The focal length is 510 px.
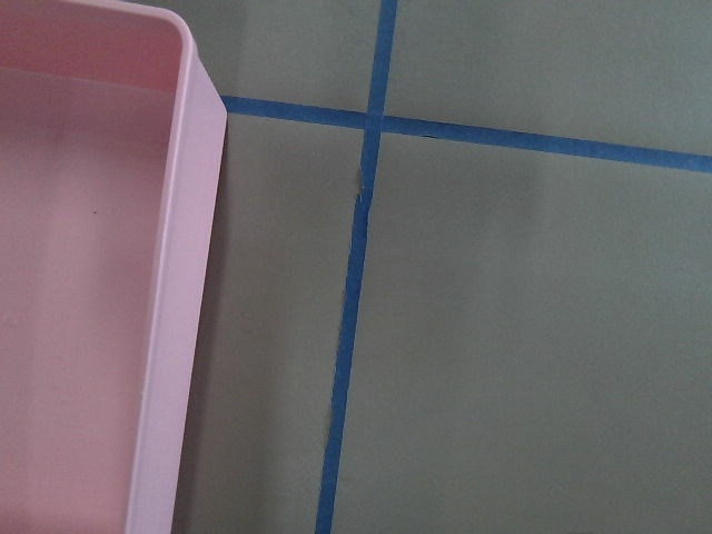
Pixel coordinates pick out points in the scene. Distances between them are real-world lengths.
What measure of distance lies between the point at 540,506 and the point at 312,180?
0.255 metres

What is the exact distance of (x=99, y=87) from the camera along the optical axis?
0.314 m

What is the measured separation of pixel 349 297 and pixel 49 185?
0.198 metres

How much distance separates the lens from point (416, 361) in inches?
12.87

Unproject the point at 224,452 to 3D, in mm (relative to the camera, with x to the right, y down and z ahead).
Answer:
(-85, 119, 328)

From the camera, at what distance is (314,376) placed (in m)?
0.327

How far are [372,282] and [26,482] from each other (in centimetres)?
25.4

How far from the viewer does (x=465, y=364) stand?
327mm

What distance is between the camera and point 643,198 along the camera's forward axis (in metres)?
0.324

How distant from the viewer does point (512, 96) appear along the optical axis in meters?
0.320

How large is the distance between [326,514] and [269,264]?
16.5cm

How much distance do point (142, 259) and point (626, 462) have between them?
13.14 inches

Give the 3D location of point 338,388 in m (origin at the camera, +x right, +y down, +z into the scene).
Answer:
(-0.012, 0.079, 0.327)

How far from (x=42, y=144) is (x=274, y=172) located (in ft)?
0.467

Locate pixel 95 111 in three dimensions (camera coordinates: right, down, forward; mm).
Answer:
(-161, -94, 315)

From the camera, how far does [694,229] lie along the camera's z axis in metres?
0.325

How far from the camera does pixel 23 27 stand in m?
0.253

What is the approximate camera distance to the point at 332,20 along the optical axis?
31.6cm
